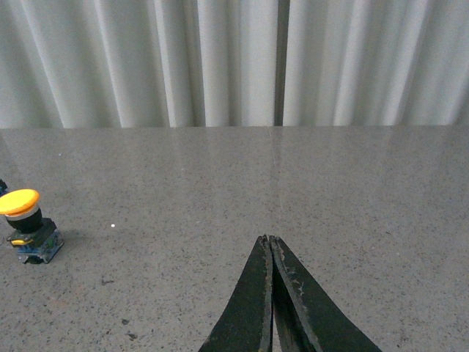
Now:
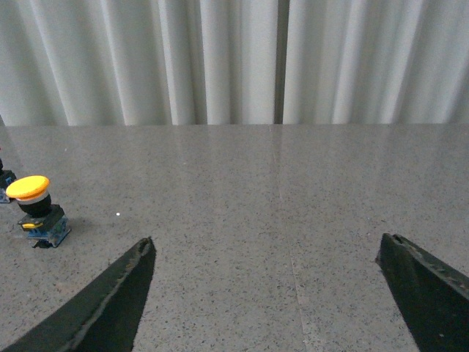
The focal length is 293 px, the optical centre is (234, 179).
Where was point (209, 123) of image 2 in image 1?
[208, 125]
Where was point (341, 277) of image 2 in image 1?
[345, 296]
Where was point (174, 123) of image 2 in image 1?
[171, 125]
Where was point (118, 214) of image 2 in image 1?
[113, 226]
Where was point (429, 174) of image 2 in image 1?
[433, 181]
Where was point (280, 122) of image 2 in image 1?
[280, 124]
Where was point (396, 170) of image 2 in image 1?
[399, 176]
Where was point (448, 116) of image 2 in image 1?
[452, 118]
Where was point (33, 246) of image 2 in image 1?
[23, 262]
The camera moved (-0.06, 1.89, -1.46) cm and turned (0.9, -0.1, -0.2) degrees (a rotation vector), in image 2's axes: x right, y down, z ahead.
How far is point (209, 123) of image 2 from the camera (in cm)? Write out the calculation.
Same point in image 1: (208, 125)
Lens distortion: small
Without the rotation = (208, 125) rotated by (-0.9, 0.1, 0.2) degrees = (209, 130)
Shift in y = 130 - 123 = 7 px, too small to triangulate
Depth by eye ≈ 70.0 cm
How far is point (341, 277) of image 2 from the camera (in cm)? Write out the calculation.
Same point in image 1: (345, 296)
Lens distortion: small
Without the rotation = (345, 296) rotated by (-0.9, 0.1, 0.2) degrees = (346, 302)
Shift in y = 302 - 277 = 25 px
Pixels from centre = 302 - 179 = 123 px
Depth = (focal length * move down - pixels from centre * move ahead) / shift = (293 * 1.89 - 123 * (-1.46)) / 25 = (553.77 - (-179.58)) / 25 = 733.35 / 25 = 29.3 cm
